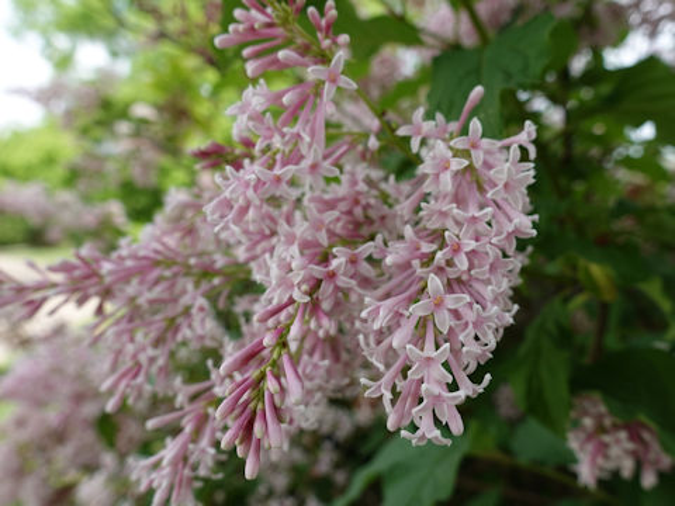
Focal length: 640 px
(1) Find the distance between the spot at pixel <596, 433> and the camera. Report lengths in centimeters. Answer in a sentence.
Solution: Its depth is about 26.4 cm.
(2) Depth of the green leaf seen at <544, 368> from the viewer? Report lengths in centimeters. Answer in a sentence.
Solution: It's about 23.1 cm away.
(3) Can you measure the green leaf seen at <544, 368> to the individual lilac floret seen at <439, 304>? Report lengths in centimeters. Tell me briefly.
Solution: Close to 10.6 cm.
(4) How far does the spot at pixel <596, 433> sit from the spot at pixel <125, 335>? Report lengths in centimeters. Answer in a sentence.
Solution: I get 18.9 cm.
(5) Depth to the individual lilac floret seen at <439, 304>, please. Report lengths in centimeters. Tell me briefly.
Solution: 14.4 cm, roughly.
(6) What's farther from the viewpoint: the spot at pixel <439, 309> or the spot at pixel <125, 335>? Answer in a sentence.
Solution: It's the spot at pixel <125, 335>.
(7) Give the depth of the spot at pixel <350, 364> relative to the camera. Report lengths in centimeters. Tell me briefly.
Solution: Approximately 19.2 cm.
